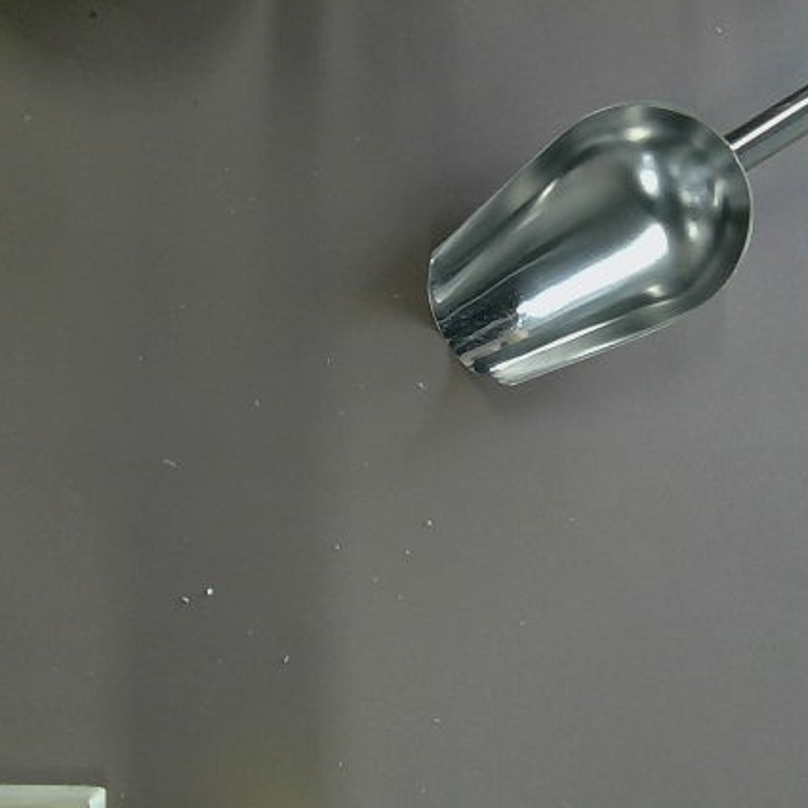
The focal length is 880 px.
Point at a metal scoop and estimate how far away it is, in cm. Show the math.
Position in the image: (599, 263)
Edge pixels: (638, 105), (731, 274)
Apparent size = sqrt((731 - 638)^2 + (274 - 105)^2) = 193 px
Physical size: about 8.4 cm
Distance from the camera = focal length * physical size / apparent size = 880 * 8.4 / 193 = 38.3 cm
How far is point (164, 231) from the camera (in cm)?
41.0
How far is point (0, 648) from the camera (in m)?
0.39
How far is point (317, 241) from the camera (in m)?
0.41
